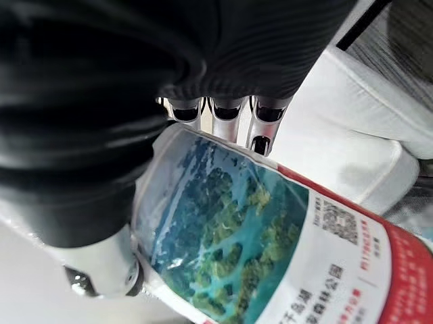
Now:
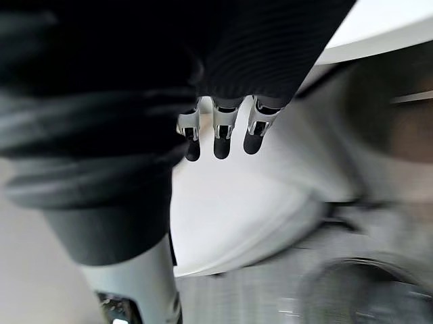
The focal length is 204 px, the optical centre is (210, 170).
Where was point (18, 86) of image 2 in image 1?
on the gripper
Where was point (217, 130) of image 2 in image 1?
moved
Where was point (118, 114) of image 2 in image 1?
on the gripper
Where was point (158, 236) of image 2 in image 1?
on the gripper
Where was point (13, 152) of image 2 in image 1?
on the gripper
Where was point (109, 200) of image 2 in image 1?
on the gripper
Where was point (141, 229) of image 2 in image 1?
on the gripper
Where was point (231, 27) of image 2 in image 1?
on the gripper
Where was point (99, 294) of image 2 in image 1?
on the gripper
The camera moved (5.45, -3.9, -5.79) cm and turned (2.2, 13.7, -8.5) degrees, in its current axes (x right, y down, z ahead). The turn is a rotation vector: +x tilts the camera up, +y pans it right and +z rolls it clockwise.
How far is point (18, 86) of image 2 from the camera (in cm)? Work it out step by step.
In image 1: it moves with the camera, so can't triangulate
Depth ≈ 3.9 cm
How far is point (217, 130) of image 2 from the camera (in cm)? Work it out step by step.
In image 1: it moved, so can't triangulate
Depth ≈ 15.6 cm
